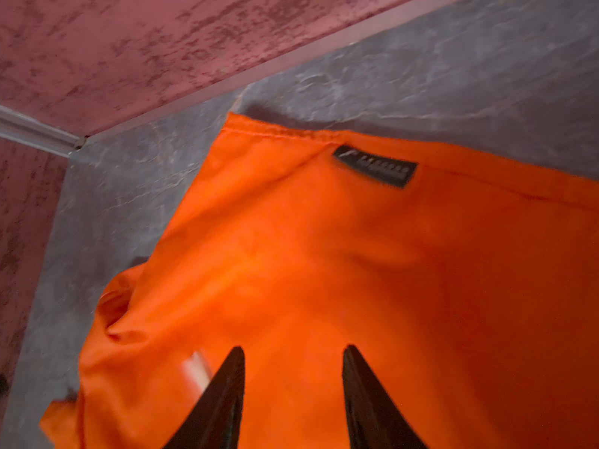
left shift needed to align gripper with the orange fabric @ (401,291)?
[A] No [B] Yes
A
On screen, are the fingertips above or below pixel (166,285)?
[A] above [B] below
B
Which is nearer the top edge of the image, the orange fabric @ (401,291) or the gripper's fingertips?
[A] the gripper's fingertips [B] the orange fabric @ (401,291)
B
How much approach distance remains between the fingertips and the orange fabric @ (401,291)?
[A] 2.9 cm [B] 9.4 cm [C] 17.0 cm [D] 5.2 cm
A
